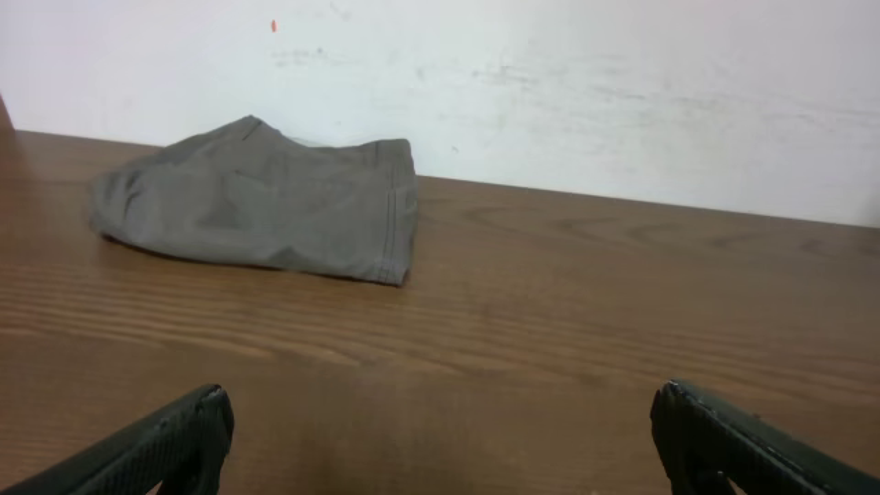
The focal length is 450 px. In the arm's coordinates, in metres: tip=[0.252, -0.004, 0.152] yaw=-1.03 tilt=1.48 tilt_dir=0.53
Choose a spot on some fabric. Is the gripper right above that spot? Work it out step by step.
Fabric: pixel (242, 198)
Spot straight below the gripper: below the picture
Offset right in the picture ~ -0.178 m
Offset up in the picture ~ 0.327 m
Picture right, in the arm's axes = (cos(yaw), sin(yaw)) = (cos(-1.03), sin(-1.03)) = (0.515, -0.857)
Picture up, in the arm's axes = (-sin(yaw), cos(yaw)) = (0.857, 0.515)
Move = offset right * picture right + offset up * picture up = -0.178 * (0.515, -0.857) + 0.327 * (0.857, 0.515) = (0.189, 0.321) m
New position = tip + move = (0.252, -0.004) + (0.189, 0.321) = (0.441, 0.317) m
Length of the move = sqrt(0.189**2 + 0.321**2) = 0.373 m
Lined up (within 0.02 m)? 0.373 >= 0.02, so no
